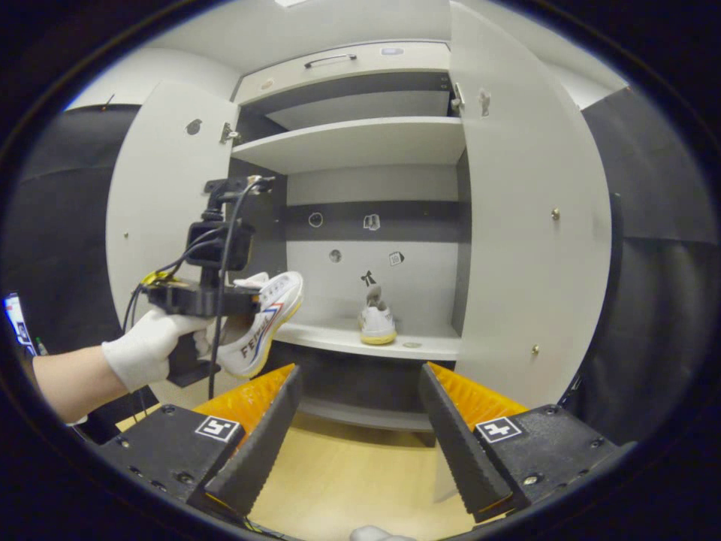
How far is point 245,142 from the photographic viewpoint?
18.10 inches

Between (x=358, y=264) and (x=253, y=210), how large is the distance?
0.338 meters

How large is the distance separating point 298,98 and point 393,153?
28.6cm

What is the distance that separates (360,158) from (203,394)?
719 millimetres

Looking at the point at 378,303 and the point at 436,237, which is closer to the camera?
the point at 378,303

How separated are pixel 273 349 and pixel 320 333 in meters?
0.256

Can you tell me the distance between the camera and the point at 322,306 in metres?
0.731

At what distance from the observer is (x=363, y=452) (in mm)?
411

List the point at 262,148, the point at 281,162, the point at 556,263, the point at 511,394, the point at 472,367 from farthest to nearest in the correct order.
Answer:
the point at 281,162, the point at 262,148, the point at 472,367, the point at 511,394, the point at 556,263

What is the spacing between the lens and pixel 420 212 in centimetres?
62.1

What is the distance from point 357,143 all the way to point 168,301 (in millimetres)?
469

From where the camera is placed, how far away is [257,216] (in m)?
0.575

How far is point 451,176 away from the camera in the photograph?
1.909ft

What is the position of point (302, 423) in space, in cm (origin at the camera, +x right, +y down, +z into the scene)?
(-15.8, 47.2, 51.5)

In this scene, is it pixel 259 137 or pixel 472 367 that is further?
pixel 259 137

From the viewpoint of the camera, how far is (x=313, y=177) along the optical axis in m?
0.679

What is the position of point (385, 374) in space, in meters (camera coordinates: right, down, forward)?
(0.071, 0.328, 0.607)

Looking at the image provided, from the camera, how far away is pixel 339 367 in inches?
25.40

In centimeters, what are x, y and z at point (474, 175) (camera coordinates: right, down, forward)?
(16.5, -15.8, 29.5)

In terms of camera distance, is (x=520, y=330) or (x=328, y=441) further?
(x=328, y=441)

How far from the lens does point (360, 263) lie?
0.682m

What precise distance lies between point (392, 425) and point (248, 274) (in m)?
0.519

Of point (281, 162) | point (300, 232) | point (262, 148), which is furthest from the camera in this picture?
point (300, 232)
